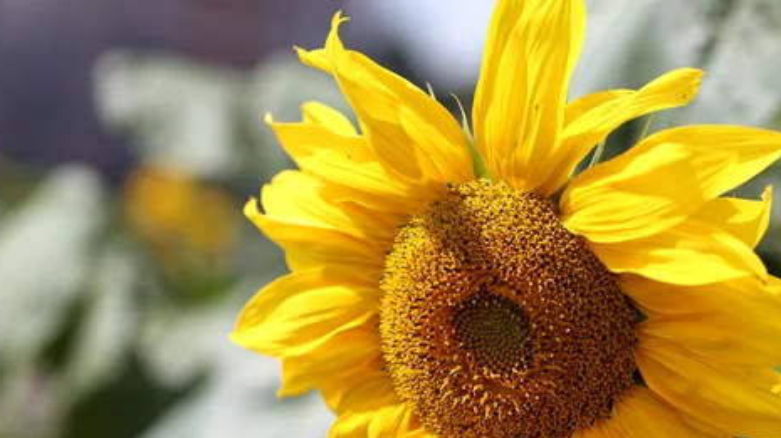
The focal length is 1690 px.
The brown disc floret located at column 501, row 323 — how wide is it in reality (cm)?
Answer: Approx. 7.1 cm
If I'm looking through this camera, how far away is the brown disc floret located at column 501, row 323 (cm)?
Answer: Approx. 51.2 cm
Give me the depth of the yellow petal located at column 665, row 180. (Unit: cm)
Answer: Approx. 45.9 cm
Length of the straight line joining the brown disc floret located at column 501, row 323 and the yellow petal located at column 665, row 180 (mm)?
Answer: Approx. 78 mm
